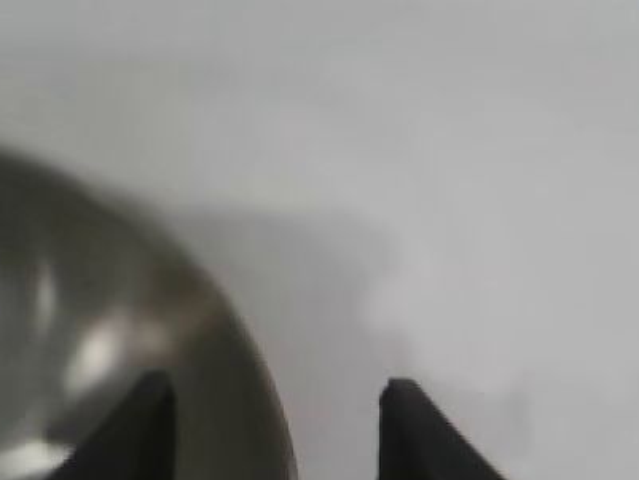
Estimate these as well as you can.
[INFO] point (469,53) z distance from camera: 32.1 cm.
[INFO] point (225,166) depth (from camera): 30.9 cm.
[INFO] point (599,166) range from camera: 31.6 cm.
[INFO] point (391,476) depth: 11.2 cm.
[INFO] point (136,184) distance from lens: 30.6 cm.
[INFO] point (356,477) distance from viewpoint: 29.4 cm.
